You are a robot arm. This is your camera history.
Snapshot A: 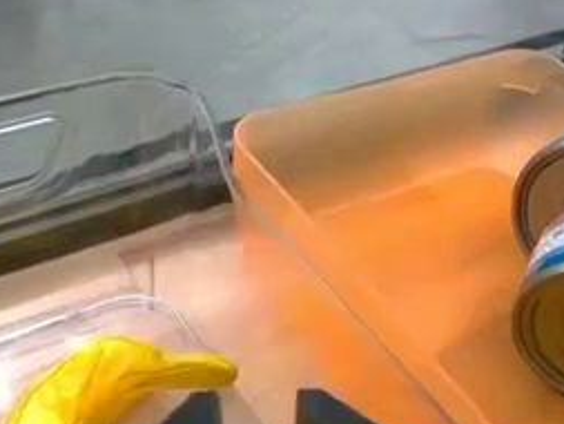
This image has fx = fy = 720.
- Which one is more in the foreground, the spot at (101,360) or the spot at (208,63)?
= spot at (101,360)
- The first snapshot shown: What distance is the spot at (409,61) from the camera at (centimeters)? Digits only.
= 226.8
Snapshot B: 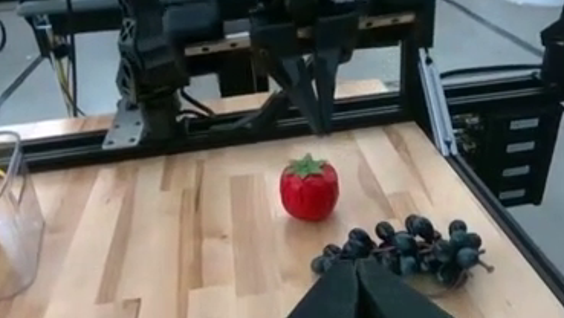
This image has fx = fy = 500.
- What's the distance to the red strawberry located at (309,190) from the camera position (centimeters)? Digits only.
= 50.6
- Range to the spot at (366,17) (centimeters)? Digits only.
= 36.5
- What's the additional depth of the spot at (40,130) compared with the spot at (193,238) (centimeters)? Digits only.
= 25.9
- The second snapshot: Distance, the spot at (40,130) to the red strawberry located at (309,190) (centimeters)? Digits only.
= 50.0
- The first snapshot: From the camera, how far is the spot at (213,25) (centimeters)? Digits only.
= 232.7
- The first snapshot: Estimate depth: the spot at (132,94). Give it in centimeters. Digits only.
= 27.4
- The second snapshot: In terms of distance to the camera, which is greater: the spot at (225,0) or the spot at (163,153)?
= spot at (225,0)
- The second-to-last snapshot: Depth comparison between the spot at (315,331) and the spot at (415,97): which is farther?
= spot at (415,97)
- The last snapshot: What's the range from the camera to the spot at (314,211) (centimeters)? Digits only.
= 51.7
